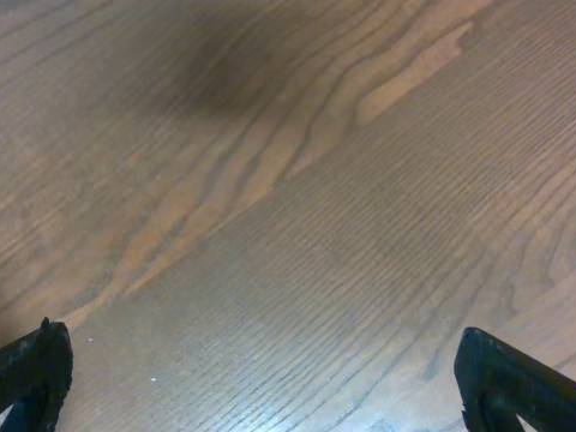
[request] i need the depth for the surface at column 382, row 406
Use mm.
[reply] Around 284 millimeters
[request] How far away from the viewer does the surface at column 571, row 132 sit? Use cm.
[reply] Around 30.8 centimeters
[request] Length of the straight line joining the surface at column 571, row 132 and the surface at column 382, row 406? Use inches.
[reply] Around 9.9 inches
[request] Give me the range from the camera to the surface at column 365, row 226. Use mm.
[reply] Around 296 millimeters
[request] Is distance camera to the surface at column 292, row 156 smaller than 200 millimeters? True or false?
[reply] False
